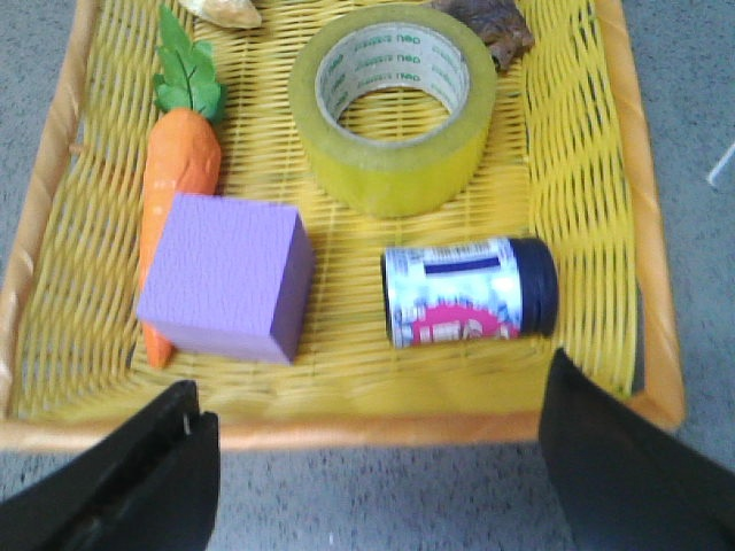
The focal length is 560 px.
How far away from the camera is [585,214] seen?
283 millimetres

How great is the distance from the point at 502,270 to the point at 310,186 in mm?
134

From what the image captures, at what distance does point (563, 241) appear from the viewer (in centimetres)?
29.1

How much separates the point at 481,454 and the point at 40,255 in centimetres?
23.2

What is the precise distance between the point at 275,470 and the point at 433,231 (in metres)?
0.152

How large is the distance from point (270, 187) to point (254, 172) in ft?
0.051

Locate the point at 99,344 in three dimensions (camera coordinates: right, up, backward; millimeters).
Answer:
(-130, -41, -280)

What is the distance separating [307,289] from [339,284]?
0.066 ft

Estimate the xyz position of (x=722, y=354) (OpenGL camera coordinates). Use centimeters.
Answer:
(18.3, -4.7, -29.0)

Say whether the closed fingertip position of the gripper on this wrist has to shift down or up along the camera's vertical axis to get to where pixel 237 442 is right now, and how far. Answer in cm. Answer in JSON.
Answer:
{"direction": "down", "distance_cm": 3.9}

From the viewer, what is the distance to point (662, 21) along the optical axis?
0.382 m

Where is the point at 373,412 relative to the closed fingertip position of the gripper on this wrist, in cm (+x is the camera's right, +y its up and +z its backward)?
(0.1, -3.1, -11.9)

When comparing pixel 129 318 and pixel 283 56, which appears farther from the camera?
pixel 283 56

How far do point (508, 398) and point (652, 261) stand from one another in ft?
0.282

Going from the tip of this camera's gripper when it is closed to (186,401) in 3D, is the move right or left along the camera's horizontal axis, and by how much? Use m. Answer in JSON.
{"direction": "left", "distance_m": 0.035}

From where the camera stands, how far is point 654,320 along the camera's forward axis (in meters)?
0.236

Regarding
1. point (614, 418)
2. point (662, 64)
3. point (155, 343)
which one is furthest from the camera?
point (662, 64)

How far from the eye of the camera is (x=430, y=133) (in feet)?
0.944

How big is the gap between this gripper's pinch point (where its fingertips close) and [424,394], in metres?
0.141

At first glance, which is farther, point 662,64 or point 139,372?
point 662,64

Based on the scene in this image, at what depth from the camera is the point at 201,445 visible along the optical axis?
10.7cm

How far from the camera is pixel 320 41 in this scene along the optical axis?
31.8 cm

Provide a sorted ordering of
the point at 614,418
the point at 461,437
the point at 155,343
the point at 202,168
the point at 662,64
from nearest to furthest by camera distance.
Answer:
the point at 614,418, the point at 461,437, the point at 155,343, the point at 202,168, the point at 662,64

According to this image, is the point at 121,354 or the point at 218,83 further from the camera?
the point at 218,83

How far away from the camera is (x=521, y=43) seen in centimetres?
34.8

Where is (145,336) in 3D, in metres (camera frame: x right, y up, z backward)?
(-0.111, -0.038, -0.287)

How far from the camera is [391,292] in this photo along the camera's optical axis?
256 millimetres
